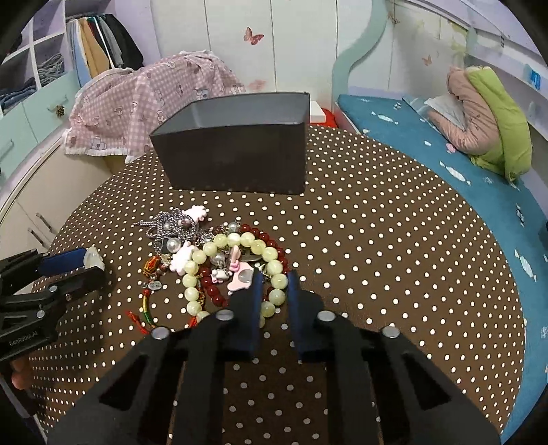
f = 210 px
What distance separates the surface at (123, 94) from the camera? In centimetres, please. Digits only.
52.4
What distance separates the surface at (286, 73) from the camera? In centimetres, please. Digits only.
111.7
What distance separates the surface at (313, 54) from the camera? In centimetres, please. Digits only.
100.2
What distance separates the surface at (231, 100) from the camera? In centimetres, please. Digits only.
20.7
What distance separates the surface at (444, 309) from the camera? In centimetres, please. Digits only.
10.3
What distance separates the surface at (109, 254) from the camera? In centimetres, please. Digits only.
16.0
depth of the surface at (439, 282)
In centimetres, please. Digits only.
11.7
what is distance between the surface at (231, 100) and the surface at (286, 73)
In centimetres, please. Digits only.
123.5
